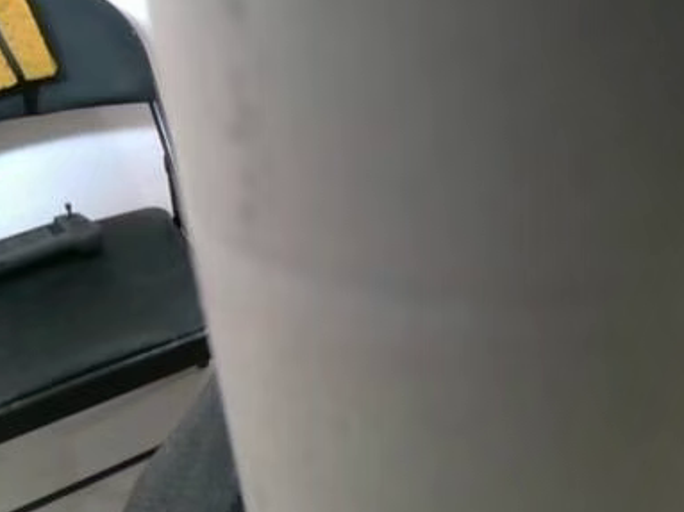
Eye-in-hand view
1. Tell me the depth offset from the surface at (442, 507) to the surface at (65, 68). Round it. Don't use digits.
eighty-five centimetres
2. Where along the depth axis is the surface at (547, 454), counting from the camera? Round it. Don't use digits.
six centimetres
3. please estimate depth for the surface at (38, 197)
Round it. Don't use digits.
one hundred two centimetres
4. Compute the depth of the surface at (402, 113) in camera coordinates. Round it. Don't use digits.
five centimetres
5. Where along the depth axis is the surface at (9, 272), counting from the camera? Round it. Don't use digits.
ninety-two centimetres
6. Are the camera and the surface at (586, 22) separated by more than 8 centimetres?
no
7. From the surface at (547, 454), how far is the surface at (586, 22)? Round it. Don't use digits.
three centimetres
